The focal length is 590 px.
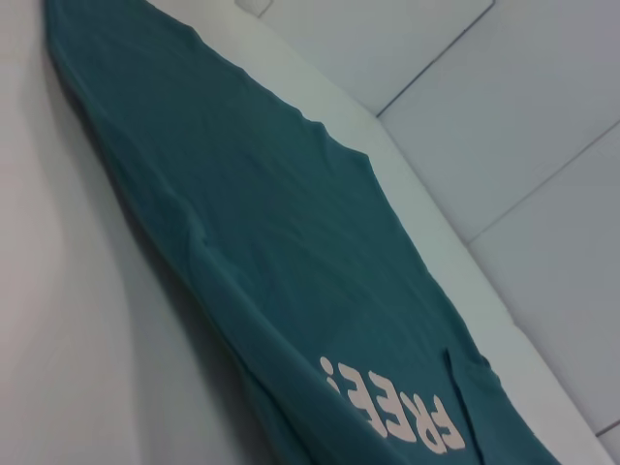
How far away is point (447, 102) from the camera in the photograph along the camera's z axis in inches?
48.83

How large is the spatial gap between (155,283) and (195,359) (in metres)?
0.050

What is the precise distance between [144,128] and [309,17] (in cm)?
75.2

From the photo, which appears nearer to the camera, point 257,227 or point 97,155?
point 97,155

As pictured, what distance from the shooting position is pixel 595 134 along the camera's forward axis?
1.027 metres

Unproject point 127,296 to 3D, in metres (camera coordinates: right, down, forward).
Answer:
(-0.091, 0.031, 0.306)

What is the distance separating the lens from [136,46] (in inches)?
21.24

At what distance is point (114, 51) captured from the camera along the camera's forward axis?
0.497m

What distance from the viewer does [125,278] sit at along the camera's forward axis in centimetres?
31.5

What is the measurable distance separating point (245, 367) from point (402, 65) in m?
1.063

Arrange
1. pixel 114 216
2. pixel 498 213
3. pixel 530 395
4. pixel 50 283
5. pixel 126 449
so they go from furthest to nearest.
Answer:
pixel 498 213 → pixel 530 395 → pixel 114 216 → pixel 50 283 → pixel 126 449

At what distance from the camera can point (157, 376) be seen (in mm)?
284

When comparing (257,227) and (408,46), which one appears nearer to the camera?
(257,227)

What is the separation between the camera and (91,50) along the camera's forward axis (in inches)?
18.26

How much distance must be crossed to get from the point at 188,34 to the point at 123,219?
39.5 centimetres

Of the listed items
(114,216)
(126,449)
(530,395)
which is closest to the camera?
(126,449)

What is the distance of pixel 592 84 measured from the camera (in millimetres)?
1055

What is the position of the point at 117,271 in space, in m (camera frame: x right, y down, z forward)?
(-0.098, 0.019, 0.314)

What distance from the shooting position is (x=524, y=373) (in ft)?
2.640

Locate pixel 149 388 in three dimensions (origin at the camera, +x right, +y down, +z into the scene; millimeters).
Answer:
(-71, 71, 275)

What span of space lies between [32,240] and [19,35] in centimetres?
19.6

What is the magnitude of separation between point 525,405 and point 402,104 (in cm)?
78.0

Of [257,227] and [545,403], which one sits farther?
[545,403]
